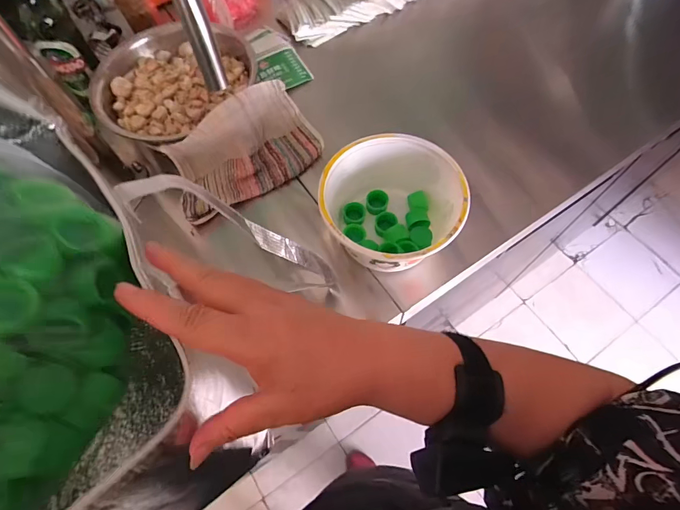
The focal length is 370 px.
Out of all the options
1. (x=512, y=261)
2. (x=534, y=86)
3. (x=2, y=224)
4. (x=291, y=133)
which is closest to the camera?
(x=2, y=224)

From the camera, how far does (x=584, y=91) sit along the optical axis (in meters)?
1.14

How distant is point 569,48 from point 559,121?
216mm

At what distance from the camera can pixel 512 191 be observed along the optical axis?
1.18 metres

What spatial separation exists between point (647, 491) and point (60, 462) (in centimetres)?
32.6

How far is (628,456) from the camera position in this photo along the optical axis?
0.691 feet

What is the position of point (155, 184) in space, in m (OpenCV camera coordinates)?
(-0.169, -0.065, 0.343)

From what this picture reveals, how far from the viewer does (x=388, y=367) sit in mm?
244

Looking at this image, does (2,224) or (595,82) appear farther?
(595,82)

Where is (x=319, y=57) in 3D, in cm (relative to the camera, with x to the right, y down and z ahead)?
(-4.1, -39.9, 75.7)

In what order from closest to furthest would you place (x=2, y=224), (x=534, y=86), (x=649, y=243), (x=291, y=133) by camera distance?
(x=2, y=224)
(x=291, y=133)
(x=534, y=86)
(x=649, y=243)

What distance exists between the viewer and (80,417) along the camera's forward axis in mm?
238

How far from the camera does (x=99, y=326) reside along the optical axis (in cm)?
24.8

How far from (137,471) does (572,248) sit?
6.364 feet

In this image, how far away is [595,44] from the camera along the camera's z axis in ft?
3.65

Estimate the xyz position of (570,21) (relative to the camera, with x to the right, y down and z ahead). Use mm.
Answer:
(703, -713, 1140)

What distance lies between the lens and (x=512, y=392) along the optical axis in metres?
0.27

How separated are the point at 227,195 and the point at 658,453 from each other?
1.719ft

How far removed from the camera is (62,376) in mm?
234

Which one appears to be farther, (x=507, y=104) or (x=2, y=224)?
(x=507, y=104)

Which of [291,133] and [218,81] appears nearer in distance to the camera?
[218,81]

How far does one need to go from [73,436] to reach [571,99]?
4.716ft
